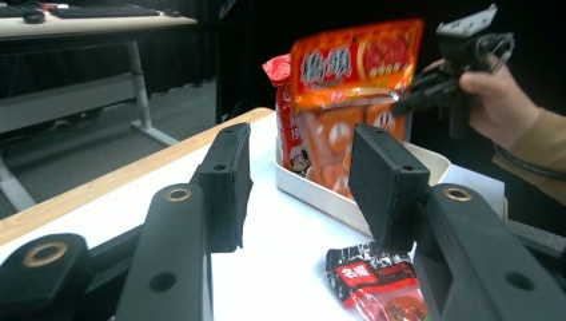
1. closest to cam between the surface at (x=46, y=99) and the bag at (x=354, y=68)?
bag at (x=354, y=68)
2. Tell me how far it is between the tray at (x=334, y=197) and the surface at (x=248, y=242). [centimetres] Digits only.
13.0
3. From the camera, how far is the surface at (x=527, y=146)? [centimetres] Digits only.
39.2
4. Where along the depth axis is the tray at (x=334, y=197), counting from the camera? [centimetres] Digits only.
39.7
